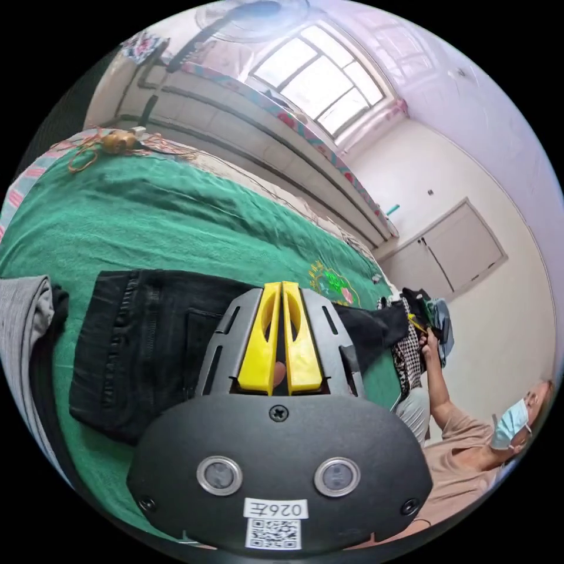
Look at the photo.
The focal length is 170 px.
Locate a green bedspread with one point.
<175, 223>
